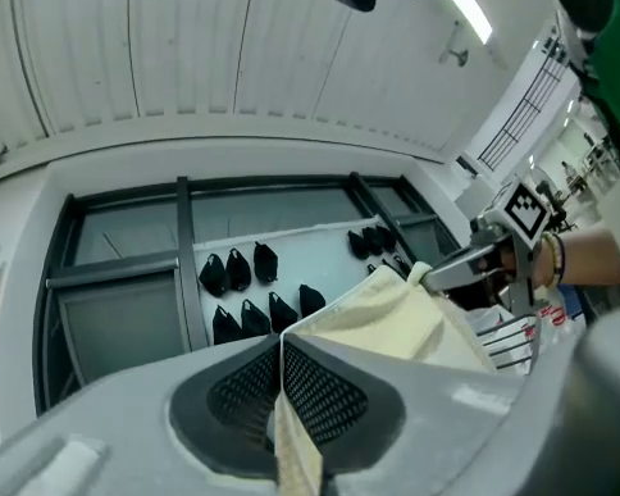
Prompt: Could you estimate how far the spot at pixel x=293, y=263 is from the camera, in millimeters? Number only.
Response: 1284

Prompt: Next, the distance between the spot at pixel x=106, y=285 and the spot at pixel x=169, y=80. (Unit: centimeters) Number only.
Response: 139.3

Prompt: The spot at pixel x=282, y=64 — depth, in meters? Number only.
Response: 1.093

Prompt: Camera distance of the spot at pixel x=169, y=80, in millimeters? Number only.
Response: 823

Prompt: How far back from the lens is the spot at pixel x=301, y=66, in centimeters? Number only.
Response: 115.3

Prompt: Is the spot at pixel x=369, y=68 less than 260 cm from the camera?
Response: yes

